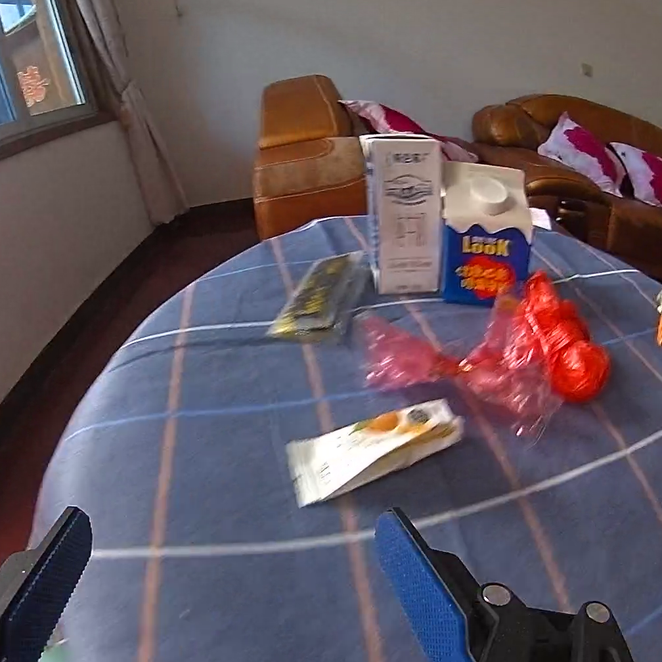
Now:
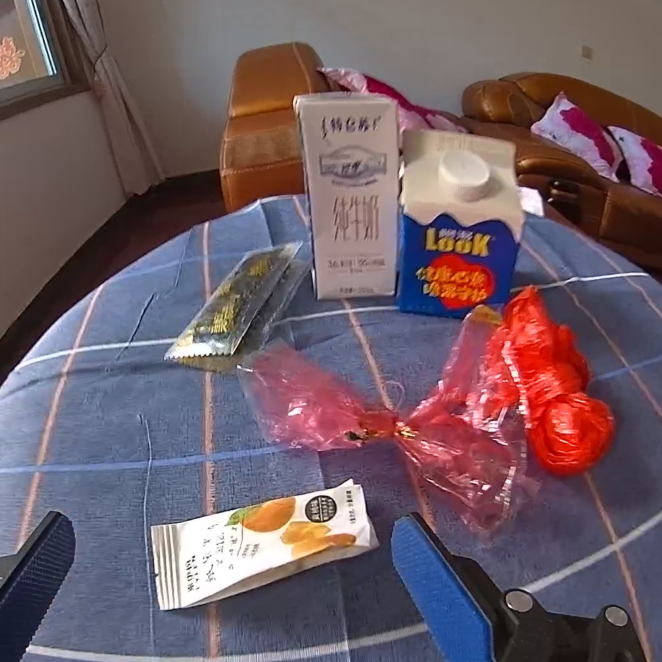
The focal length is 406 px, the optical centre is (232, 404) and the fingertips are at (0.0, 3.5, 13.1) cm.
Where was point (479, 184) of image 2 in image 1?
[500, 201]
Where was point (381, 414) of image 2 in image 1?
[447, 358]
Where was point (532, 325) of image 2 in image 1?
[544, 295]
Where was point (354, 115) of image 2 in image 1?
[410, 151]
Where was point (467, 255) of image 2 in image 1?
[493, 255]
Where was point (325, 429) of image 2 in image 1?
[409, 371]
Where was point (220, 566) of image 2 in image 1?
[349, 461]
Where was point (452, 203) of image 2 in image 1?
[481, 216]
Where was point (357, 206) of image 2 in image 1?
[411, 220]
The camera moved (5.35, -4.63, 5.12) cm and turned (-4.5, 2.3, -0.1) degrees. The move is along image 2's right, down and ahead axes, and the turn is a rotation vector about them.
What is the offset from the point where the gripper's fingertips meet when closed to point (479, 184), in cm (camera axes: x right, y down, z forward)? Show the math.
Match in image 1: (500, 201)
Lens distortion: too large to triangulate
Depth ≈ 15.8 cm
Right of the camera ≈ 12.8 cm
Down from the camera ≈ -11.4 cm
Offset = (right, down, depth) − fingertips = (12.8, -11.4, 15.8) − (0.0, 3.5, 13.1) = (12.8, -14.9, 2.7) cm
Is that point where the fingertips would close? no
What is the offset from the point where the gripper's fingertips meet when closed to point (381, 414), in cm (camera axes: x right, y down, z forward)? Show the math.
Match in image 1: (447, 358)
Lens distortion: too large to triangulate
Depth ≈ 15.4 cm
Right of the camera ≈ 5.9 cm
Down from the camera ≈ 0.4 cm
Offset = (right, down, depth) − fingertips = (5.9, 0.4, 15.4) − (0.0, 3.5, 13.1) = (5.9, -3.1, 2.3) cm
Is that point where the fingertips would close? no
